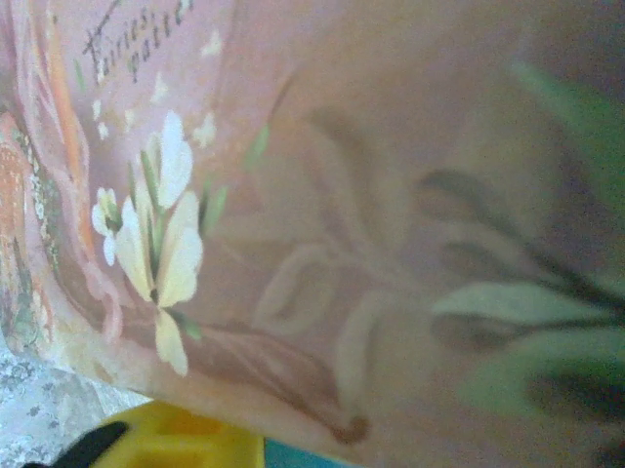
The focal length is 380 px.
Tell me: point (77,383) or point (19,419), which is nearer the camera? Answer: point (77,383)
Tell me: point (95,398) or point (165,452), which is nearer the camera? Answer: point (165,452)
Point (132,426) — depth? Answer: 6 cm
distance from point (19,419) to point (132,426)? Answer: 60 cm
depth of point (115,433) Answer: 6 cm
